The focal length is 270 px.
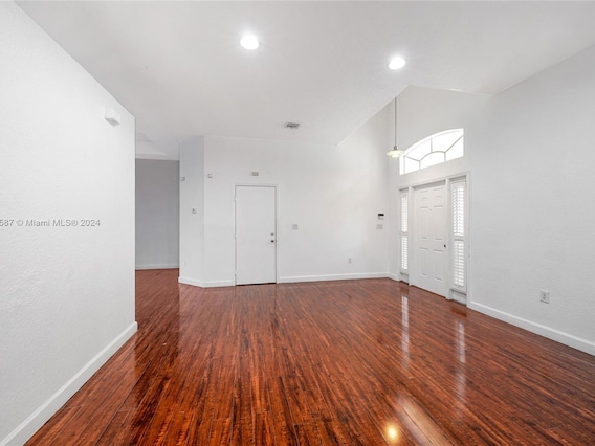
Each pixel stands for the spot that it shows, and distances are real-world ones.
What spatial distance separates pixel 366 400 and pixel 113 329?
2420 mm

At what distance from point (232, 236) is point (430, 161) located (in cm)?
398

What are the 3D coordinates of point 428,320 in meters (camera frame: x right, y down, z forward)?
(1.68, 1.25, 3.40)

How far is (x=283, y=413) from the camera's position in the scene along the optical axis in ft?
5.75

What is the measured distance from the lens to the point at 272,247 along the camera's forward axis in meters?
5.51

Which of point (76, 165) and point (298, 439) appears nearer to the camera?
point (298, 439)

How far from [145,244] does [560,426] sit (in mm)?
8373

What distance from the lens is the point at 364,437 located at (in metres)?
1.55

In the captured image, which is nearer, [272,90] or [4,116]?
[4,116]

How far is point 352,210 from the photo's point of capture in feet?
19.2

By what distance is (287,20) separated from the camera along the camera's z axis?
216cm

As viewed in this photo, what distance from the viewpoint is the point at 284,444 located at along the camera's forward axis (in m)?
1.50

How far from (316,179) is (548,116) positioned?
12.0ft

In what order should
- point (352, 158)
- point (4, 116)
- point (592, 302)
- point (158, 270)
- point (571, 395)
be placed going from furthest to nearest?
point (158, 270)
point (352, 158)
point (592, 302)
point (571, 395)
point (4, 116)

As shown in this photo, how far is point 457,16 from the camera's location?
6.83 ft

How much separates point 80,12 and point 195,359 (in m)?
2.98

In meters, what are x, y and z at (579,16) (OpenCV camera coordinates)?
(2.25, -1.65, 2.11)

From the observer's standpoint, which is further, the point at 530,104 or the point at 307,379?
the point at 530,104

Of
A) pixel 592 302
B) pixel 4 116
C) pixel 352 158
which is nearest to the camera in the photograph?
pixel 4 116

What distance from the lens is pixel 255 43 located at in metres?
2.41

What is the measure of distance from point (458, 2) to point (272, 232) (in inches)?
171

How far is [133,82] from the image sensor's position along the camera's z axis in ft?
10.4

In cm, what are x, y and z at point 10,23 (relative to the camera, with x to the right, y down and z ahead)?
(-164, -114, 156)
